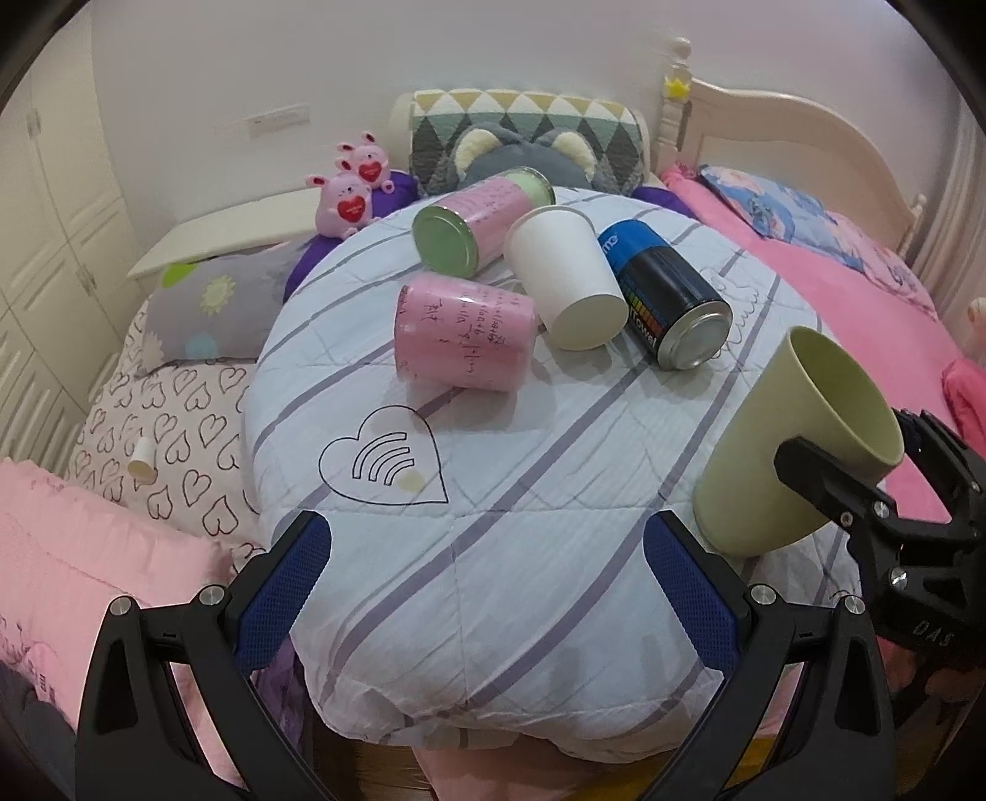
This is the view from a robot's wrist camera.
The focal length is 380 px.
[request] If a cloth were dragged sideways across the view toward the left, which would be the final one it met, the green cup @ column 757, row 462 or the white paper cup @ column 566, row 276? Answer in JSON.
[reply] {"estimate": "the white paper cup"}
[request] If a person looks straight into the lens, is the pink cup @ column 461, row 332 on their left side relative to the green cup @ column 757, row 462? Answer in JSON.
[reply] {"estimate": "no"}
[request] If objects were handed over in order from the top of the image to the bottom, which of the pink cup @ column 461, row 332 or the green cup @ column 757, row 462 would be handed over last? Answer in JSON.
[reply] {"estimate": "the green cup"}
